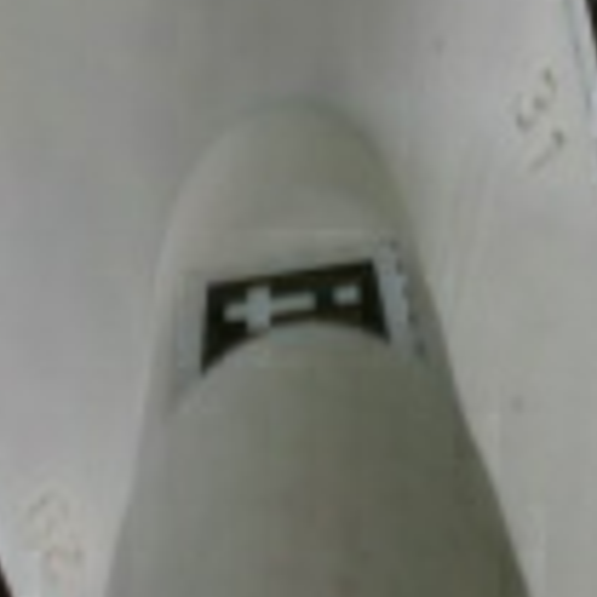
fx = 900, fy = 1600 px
Operator: Guess how far the spot at pixel <88, 284> is from the lens. (Unit: inches)
Robot: 5.6
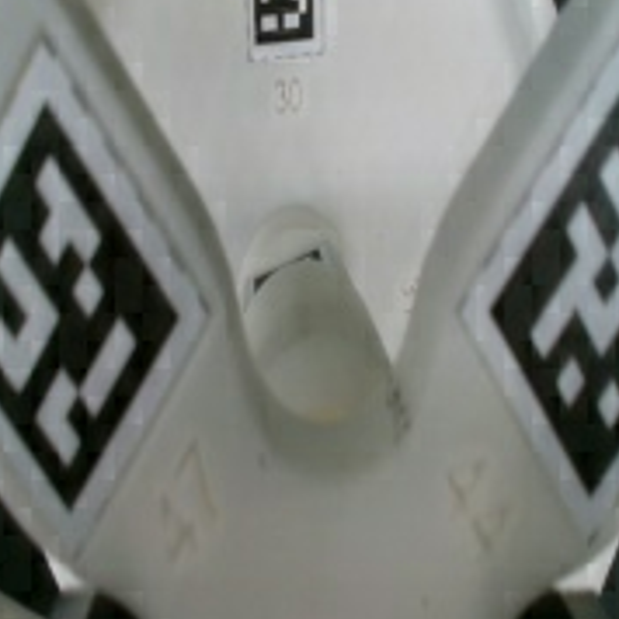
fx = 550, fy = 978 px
Operator: Guess how far the spot at pixel <252, 554> is from the lens. (Unit: inches)
Robot: 2.8
